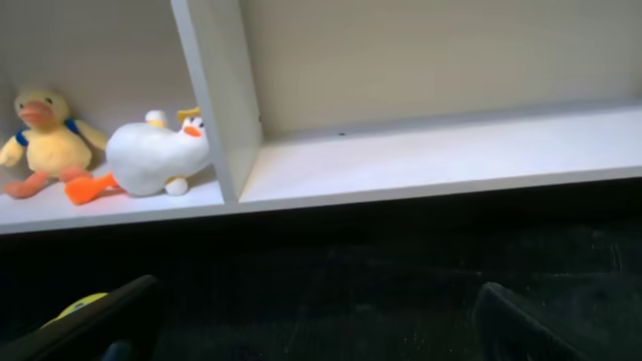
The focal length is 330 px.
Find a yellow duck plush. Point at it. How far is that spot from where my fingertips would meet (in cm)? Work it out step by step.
Where the fingertips would meet: at (320, 284), depth: about 9.9 cm
Yellow duck plush: at (58, 153), depth: about 39.7 cm
Forward = object depth - fingertip depth = 39.7 - 9.9 = 29.8 cm
Right of the fingertips: about -31.8 cm
Down from the fingertips: about -6.7 cm
Straight-line distance = sqrt(forward^2 + right^2 + down^2) = sqrt(29.8^2 + (-31.8)^2 + (-6.7)^2) = 44.1 cm
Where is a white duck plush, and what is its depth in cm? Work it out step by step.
Location: (156, 155)
Opposite edges: (132, 123), (139, 194)
Size in pixels = sqrt((139 - 132)^2 + (194 - 123)^2) = 71 px
True size: about 7.4 cm
Distance = focal length * true size / size in pixels = 330 * 7.4 / 71 = 34.4 cm
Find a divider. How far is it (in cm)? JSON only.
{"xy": [208, 18], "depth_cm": 28.5}
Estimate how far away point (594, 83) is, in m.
0.453
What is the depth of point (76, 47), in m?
0.406
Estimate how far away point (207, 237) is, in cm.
42.9
